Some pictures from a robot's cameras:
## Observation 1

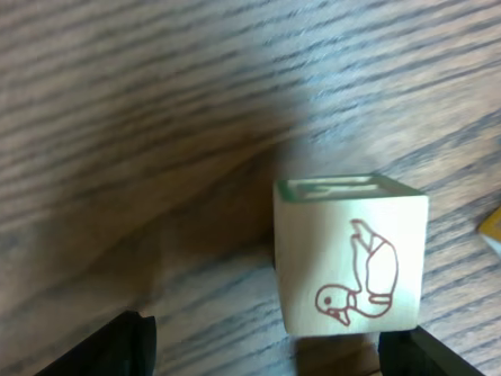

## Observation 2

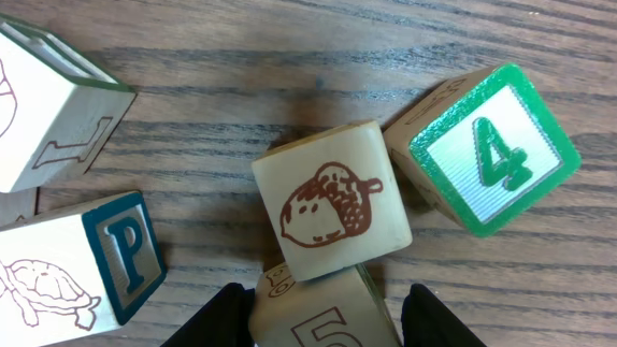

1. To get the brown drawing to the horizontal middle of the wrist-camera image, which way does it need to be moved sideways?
right
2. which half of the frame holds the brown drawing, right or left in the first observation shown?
right
